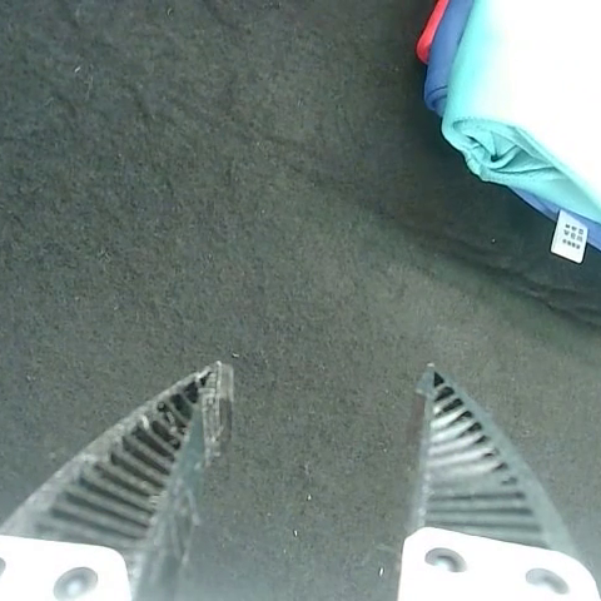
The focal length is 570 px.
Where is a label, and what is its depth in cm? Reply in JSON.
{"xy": [567, 237], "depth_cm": 23.4}
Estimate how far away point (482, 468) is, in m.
0.097
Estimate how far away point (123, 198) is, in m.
0.229
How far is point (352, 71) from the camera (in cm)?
25.1
